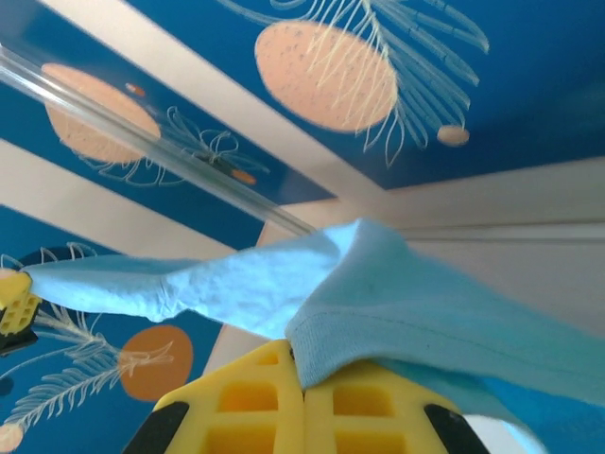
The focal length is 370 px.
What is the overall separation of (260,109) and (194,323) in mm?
541

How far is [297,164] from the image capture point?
2.150ft

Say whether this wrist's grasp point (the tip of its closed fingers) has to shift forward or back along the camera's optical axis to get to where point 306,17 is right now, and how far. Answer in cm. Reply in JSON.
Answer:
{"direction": "forward", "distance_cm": 24.9}

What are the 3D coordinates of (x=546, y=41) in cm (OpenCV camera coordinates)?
(18.6, -14.1, 27.8)

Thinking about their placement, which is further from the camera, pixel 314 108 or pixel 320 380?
pixel 314 108

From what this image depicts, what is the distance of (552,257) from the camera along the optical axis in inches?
19.20

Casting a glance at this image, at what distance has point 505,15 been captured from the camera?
0.894ft

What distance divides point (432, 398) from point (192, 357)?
2.861 ft

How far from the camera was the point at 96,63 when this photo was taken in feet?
1.922

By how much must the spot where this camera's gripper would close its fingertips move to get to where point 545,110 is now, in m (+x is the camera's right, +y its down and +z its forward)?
(0.224, -0.141, 0.245)

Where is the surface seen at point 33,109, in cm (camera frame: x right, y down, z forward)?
(-51.0, -22.5, 70.2)

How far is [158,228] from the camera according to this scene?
81.9 centimetres

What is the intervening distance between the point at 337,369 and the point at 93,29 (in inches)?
23.36

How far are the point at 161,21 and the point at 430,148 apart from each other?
35.4 centimetres

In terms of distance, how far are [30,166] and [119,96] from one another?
22.3 cm

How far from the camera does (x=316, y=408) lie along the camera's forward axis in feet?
0.201

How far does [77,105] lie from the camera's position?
727 millimetres

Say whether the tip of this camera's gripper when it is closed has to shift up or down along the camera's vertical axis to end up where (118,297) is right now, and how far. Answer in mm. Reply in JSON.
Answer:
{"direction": "down", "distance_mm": 40}

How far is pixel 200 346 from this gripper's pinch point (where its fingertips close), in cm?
83.7

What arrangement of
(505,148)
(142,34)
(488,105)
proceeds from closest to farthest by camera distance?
(488,105) → (505,148) → (142,34)

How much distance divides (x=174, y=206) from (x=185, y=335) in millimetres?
293

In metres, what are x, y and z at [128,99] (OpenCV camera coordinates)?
(-0.315, -0.232, 0.673)

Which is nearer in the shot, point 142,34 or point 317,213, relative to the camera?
point 142,34

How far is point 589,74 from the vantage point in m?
0.290

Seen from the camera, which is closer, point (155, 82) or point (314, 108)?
point (314, 108)

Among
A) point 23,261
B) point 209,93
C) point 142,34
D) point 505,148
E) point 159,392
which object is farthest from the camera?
point 159,392

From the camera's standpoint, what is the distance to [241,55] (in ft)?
1.414
